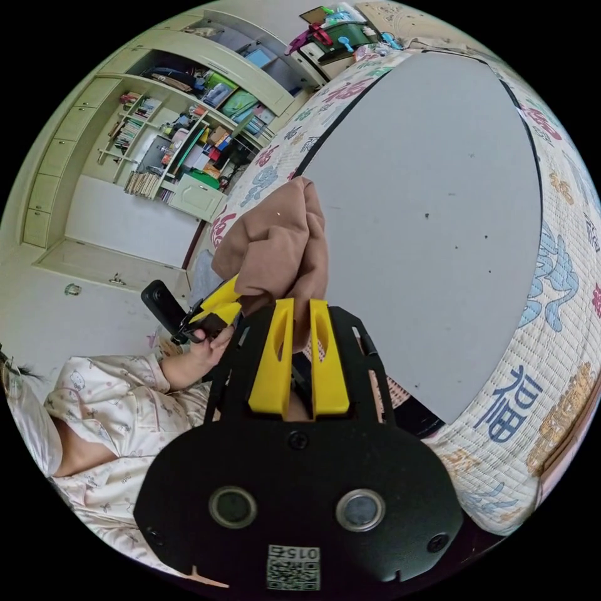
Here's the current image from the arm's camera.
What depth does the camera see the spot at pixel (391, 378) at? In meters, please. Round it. Roughly 0.21 meters
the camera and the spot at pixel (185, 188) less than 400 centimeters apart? Yes
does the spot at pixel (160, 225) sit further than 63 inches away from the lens Yes
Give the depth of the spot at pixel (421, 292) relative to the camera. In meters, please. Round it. Roughly 0.20 meters
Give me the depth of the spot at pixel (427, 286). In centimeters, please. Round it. Roughly 20 centimeters
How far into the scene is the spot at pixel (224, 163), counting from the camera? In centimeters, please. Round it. Roughly 229 centimeters
